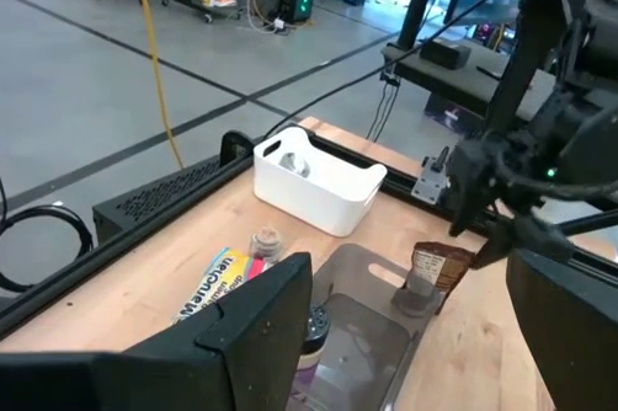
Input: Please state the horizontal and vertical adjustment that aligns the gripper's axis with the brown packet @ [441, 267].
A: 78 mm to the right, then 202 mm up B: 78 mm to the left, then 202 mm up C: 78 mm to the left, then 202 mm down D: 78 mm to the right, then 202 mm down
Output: D
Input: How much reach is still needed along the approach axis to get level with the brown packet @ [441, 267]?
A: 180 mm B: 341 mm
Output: B
